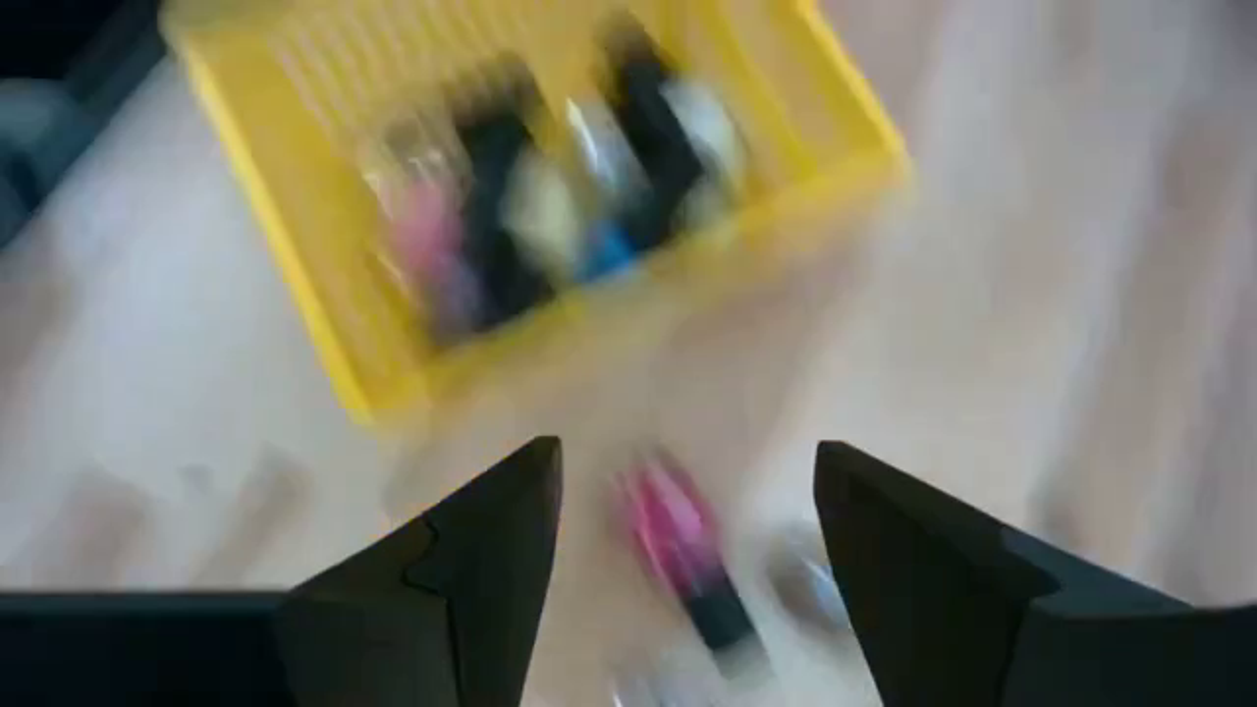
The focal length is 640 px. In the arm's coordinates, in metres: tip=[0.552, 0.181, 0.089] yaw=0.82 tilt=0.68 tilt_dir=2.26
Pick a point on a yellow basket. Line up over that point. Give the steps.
Yellow basket: at (766, 57)
Where the gripper would land: (628, 507)
Offset right in the image ≈ 0.036 m
Offset up in the image ≈ 0.130 m
Image right, in the arm's axes = (cos(yaw), sin(yaw)) = (cos(0.82), sin(0.82)) = (0.682, 0.731)
Image up, in the arm's axes = (-sin(yaw), cos(yaw)) = (-0.731, 0.682)
Move = offset right × image right + offset up × image up = 0.036 × (0.682, 0.731) + 0.130 × (-0.731, 0.682) = (-0.070, 0.115) m
New position = tip + move = (0.552, 0.181) + (-0.070, 0.115) = (0.482, 0.296) m
Distance to move = √((-0.070)² + 0.115²) = 0.135 m
Lined up already (within 0.02 m)? 0.135 ≥ 0.02, so no
